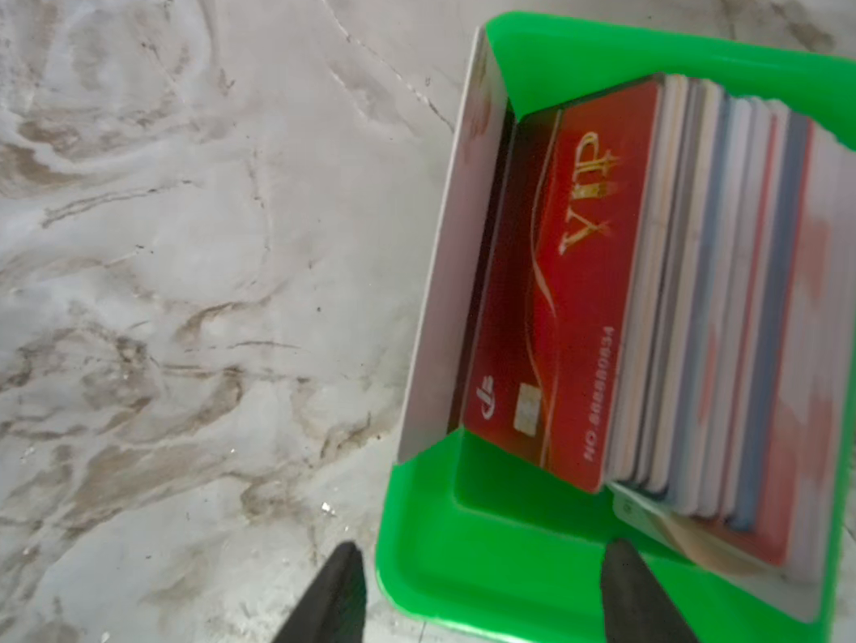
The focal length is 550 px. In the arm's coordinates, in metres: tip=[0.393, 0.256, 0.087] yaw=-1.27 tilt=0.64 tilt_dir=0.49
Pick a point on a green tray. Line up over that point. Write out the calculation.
Green tray: at (492, 540)
Where the gripper would land: (509, 485)
Error right in the image ≈ -0.003 m
Error up in the image ≈ -0.011 m
Image right, in the arm's axes = (cos(yaw), sin(yaw)) = (cos(-1.27), sin(-1.27)) = (0.296, -0.955)
Image up, in the arm's axes = (-sin(yaw), cos(yaw)) = (0.955, 0.296)
Move = error right × image right + error up × image up = -0.003 × (0.296, -0.955) + (-0.011) × (0.955, 0.296) = (-0.011, 0.000) m
Target = tip + move = (0.393, 0.256) + (-0.011, 0.000) = (0.382, 0.256) m
Length of the move = √((-0.011)² + 0.000²) = 0.011 m
Lined up to begin with (within 0.02 m)? 0.011 < 0.02, so yes
